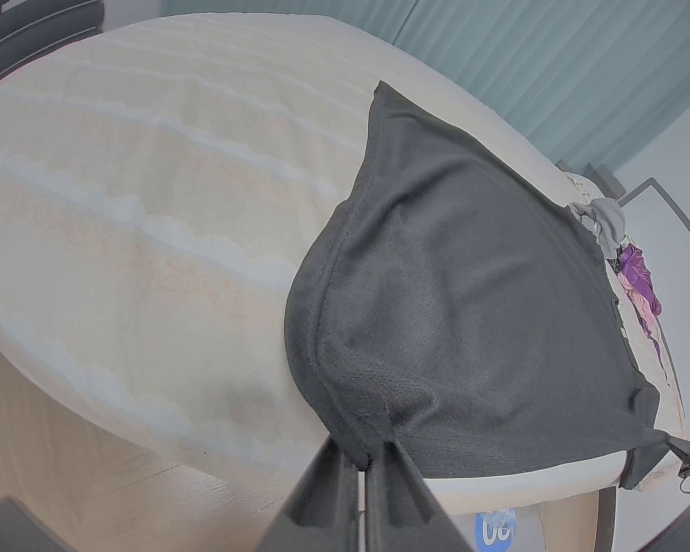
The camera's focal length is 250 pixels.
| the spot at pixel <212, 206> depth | 12.8 centimetres |
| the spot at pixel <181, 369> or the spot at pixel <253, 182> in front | The spot at pixel <181, 369> |
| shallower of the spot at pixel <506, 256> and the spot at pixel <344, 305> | The spot at pixel <344, 305> |
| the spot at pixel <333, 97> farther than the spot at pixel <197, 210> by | 14.0 centimetres |
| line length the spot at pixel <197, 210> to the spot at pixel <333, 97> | 23.0 centimetres |
